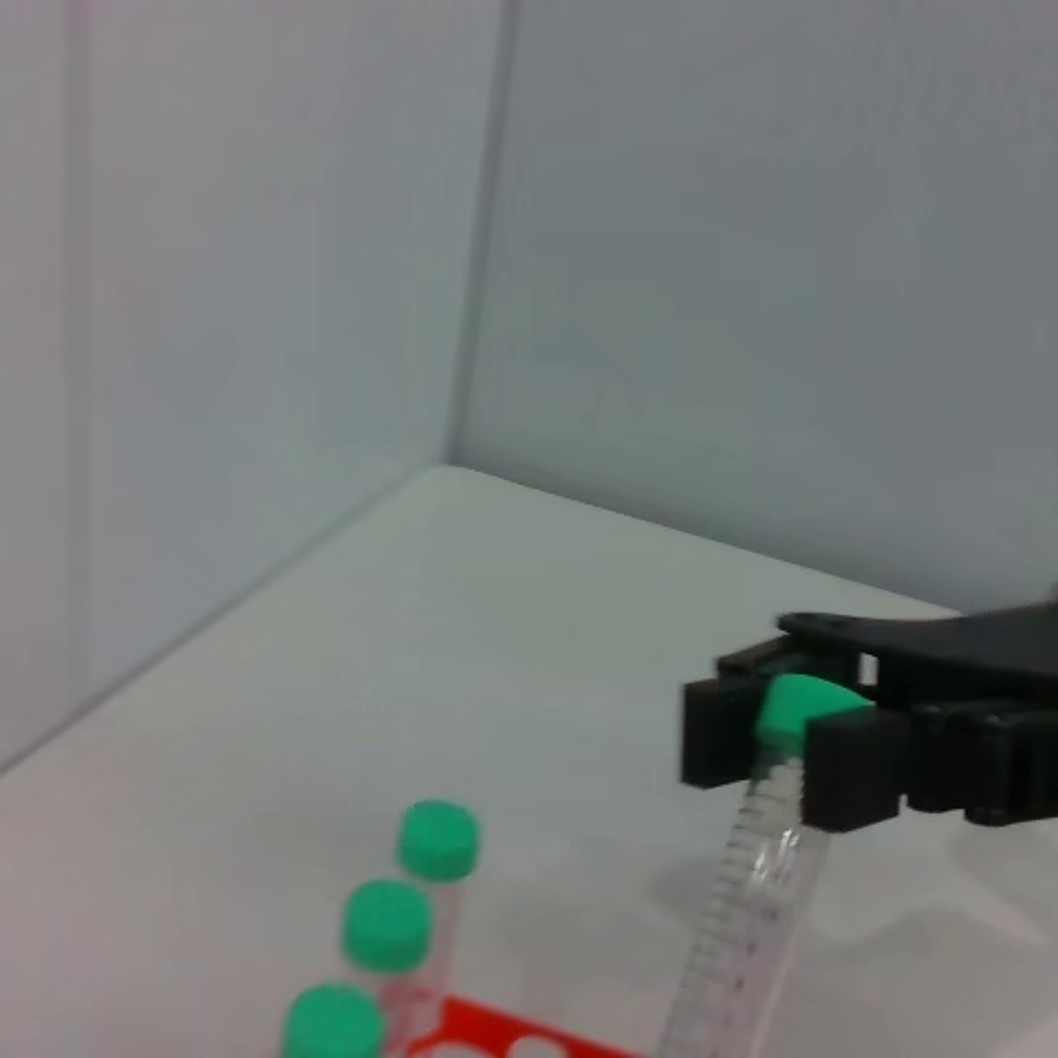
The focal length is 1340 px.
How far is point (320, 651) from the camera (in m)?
0.63
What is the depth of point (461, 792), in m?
0.55
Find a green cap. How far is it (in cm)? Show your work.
Position in the image: (439, 838)
Endpoints: (400, 835), (478, 848)
Size in pixels = √((478 − 400)² + (848 − 835)²) = 79 px
True size ≈ 2.0 cm
Distance from the camera = focal length × true size ÷ size in pixels = 1340 × 2.0 ÷ 79 = 33.9 cm
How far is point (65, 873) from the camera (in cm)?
47.1
